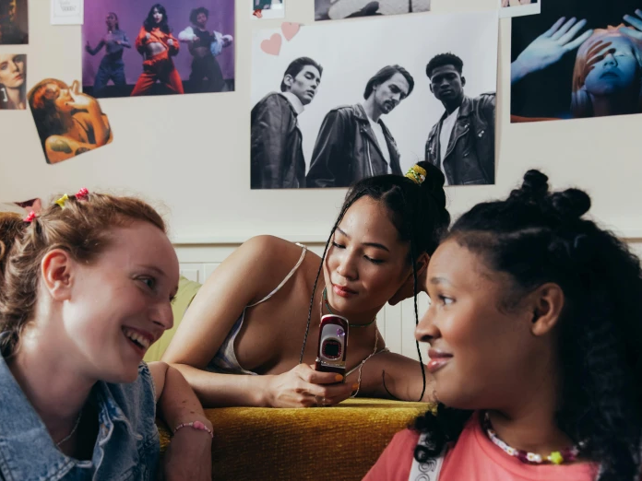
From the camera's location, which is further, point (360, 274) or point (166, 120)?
point (166, 120)

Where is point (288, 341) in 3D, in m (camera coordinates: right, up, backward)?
(-0.06, -0.20, -1.43)

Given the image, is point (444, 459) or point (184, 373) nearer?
point (444, 459)

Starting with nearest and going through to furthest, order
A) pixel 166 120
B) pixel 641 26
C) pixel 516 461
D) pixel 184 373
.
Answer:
pixel 516 461 → pixel 184 373 → pixel 641 26 → pixel 166 120

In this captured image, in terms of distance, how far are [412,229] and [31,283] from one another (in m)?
0.70

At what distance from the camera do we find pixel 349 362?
145 centimetres

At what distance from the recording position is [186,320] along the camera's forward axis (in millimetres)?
1408

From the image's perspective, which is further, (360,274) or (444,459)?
(360,274)

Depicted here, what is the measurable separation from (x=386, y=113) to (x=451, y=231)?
119cm

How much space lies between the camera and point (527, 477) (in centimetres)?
77

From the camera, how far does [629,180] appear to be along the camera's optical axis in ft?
6.08

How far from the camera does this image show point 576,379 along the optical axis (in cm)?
81

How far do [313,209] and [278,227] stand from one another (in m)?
0.11

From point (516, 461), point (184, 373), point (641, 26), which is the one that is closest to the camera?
point (516, 461)

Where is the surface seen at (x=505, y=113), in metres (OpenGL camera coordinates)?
(0.49, 0.34, -1.94)

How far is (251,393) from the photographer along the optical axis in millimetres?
1199

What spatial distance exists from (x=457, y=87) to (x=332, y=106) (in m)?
0.35

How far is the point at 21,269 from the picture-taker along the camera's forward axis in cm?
89

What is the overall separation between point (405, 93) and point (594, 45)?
0.50 m

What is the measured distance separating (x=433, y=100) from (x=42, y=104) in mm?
1210

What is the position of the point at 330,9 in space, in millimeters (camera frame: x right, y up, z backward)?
(28, 660, -2059)

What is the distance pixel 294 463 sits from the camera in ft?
3.25

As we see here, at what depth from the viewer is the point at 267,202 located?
2.09 m
